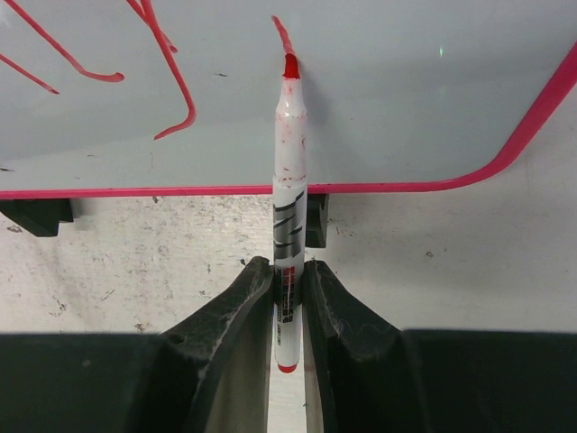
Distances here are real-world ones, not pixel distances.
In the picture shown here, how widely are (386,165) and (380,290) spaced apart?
74 mm

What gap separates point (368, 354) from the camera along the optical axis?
4.0cm

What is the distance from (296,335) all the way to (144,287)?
0.120 meters

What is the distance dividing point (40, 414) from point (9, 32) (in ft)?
0.302

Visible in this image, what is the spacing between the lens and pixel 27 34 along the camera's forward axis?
88 millimetres

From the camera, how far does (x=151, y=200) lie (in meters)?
0.203

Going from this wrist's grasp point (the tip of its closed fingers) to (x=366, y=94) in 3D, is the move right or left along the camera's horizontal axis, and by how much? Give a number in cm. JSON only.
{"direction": "right", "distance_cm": 2.0}

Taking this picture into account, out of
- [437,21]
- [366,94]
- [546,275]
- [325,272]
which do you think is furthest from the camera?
[546,275]

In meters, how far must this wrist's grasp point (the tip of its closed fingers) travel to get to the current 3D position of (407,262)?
0.060

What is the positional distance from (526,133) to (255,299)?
3.61 inches

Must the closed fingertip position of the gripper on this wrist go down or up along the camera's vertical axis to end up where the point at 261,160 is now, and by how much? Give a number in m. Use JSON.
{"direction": "up", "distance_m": 0.037}

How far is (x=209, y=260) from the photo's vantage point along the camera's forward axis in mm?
203

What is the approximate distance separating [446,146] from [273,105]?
5.6cm

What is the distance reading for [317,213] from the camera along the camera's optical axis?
5.77 inches

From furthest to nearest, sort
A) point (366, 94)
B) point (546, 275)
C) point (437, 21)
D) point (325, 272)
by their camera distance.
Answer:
1. point (546, 275)
2. point (325, 272)
3. point (366, 94)
4. point (437, 21)

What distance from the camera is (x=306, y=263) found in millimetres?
129

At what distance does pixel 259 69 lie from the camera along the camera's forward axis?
9.2 cm

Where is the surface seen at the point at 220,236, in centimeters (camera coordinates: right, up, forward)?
(-3.4, -1.0, 19.8)

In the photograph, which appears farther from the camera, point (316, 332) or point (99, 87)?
point (99, 87)

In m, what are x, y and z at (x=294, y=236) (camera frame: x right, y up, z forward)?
(0.002, -0.006, 0.122)

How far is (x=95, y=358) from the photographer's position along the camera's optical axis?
3.1 cm

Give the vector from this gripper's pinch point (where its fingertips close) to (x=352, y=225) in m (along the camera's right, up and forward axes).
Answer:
(0.029, 0.014, 0.029)

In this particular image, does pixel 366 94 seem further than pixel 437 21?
Yes

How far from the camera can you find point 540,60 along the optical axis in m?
0.086

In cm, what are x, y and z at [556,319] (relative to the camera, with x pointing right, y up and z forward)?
(11.7, -4.5, 16.6)

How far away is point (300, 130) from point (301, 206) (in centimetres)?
2.4

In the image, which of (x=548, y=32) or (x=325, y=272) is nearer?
(x=548, y=32)
